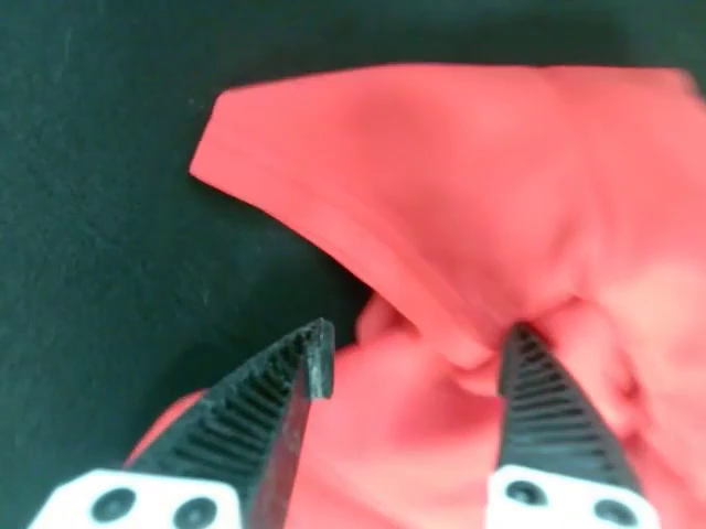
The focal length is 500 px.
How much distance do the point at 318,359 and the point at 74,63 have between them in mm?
125

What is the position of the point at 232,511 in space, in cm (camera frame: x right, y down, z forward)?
(-2.0, 3.7, 7.4)

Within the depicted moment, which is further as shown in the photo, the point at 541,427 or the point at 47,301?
the point at 47,301

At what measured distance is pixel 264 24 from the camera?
16.3 centimetres

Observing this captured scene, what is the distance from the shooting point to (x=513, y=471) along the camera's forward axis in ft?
0.26

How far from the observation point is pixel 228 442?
3.52 inches

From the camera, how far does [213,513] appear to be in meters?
0.07

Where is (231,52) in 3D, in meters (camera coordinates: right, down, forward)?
(-0.044, -0.069, 0.163)

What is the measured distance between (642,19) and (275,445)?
18.4cm

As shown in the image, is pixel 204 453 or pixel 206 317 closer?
pixel 204 453

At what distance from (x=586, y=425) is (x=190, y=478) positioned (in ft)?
0.23

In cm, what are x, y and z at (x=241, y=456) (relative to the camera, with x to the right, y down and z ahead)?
(-2.2, 3.3, 8.7)

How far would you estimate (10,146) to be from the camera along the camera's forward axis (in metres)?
0.16

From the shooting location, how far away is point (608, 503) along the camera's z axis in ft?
0.25

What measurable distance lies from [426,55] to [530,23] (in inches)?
1.48

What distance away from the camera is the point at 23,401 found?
0.17 meters

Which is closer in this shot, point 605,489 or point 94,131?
point 605,489

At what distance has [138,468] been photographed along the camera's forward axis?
82mm

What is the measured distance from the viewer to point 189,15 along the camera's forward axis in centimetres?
16.1

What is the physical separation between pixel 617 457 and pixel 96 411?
0.517 ft

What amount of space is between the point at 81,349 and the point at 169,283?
3.6cm
